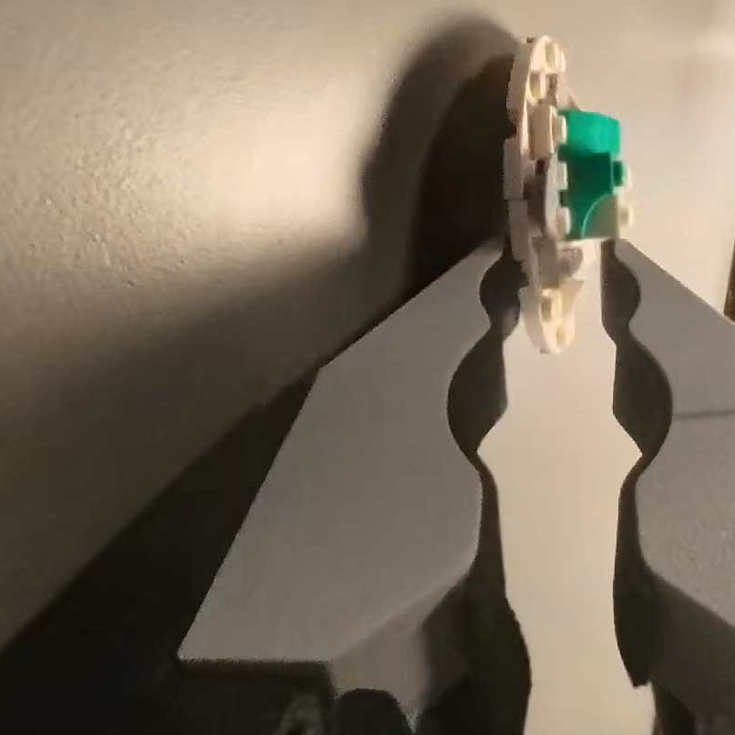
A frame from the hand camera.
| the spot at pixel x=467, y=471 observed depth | 3.3 inches |
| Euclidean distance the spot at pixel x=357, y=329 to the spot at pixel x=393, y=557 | 1.9 inches |
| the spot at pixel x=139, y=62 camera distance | 3.2 inches |
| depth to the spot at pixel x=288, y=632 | 2.9 inches |
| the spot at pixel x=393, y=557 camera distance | 3.0 inches |
